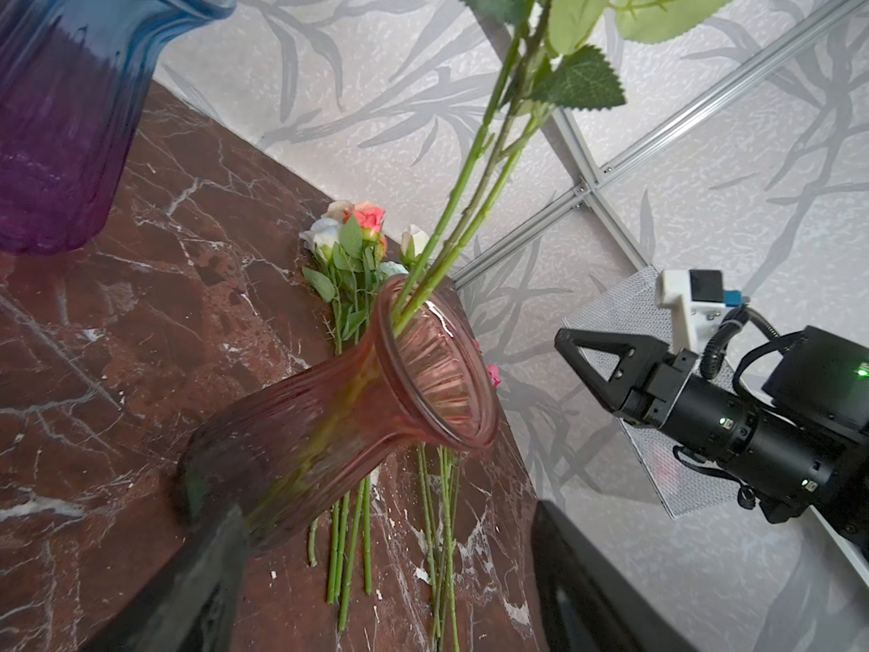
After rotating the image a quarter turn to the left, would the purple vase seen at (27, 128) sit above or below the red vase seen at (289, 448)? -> Below.
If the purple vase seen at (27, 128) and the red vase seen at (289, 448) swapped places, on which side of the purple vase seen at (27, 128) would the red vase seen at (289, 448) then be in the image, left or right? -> Left.
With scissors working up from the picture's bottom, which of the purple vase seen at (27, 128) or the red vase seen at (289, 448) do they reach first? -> The red vase.
